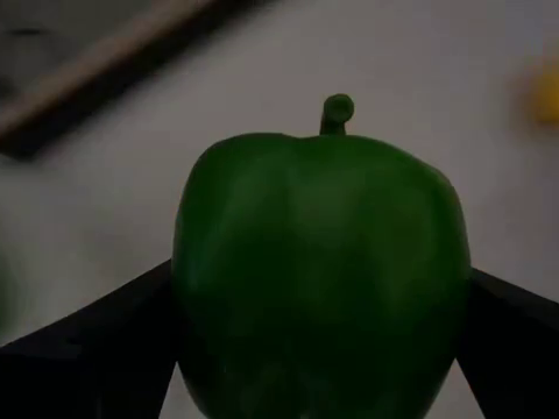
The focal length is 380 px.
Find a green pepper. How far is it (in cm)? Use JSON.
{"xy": [322, 262], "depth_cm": 7.4}
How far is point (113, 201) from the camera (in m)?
0.27
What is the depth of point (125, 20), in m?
0.28
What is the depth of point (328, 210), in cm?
7.6
